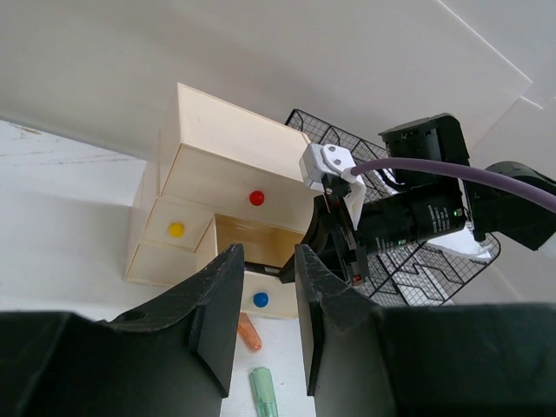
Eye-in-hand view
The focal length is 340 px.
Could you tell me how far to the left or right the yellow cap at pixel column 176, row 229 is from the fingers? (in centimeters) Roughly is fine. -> left by 13 centimeters
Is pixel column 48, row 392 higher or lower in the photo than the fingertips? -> lower
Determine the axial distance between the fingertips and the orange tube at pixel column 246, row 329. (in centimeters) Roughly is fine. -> 10 centimeters
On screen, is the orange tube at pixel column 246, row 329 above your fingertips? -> no
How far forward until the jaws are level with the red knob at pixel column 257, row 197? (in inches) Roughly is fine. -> 8 inches
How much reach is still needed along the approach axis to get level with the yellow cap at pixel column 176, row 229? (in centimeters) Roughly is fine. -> 18 centimeters
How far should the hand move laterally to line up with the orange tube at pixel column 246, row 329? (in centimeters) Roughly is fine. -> left by 5 centimeters
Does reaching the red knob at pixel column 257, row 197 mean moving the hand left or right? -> left
